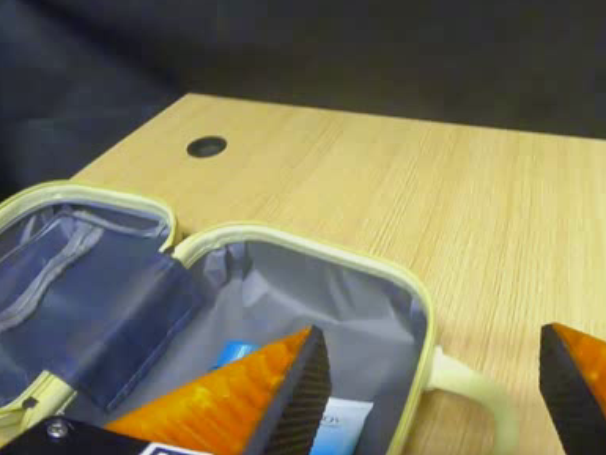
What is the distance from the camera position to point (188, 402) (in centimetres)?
12.0

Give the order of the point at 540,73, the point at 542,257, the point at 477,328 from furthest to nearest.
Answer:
the point at 540,73, the point at 542,257, the point at 477,328

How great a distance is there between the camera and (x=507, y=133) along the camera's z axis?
585 millimetres

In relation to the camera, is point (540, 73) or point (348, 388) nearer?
point (348, 388)

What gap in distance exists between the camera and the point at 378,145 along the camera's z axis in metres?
0.606

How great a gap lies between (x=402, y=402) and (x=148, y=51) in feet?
2.082

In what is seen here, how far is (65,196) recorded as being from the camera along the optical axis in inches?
19.13

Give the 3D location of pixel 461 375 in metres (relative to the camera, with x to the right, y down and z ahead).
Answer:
(0.101, 0.120, 0.328)

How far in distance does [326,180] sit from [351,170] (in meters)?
0.034

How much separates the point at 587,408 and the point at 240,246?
13.57 inches

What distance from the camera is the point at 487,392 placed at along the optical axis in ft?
1.054

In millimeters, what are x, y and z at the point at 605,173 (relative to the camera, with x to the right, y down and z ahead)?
(339, -57, 501)

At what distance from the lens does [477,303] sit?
1.336 ft

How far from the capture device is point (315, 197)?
0.547 meters

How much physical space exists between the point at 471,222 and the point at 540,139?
0.191 m

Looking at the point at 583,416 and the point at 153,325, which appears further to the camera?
the point at 153,325

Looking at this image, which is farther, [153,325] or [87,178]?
[87,178]

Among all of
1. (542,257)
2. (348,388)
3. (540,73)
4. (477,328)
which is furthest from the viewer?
(540,73)

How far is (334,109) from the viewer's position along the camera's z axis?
660mm

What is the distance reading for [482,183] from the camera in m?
0.525

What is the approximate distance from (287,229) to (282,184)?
7.8 centimetres

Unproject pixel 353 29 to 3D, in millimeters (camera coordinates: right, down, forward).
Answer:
(52, -256, 541)

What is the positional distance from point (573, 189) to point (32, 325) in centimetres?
56.0
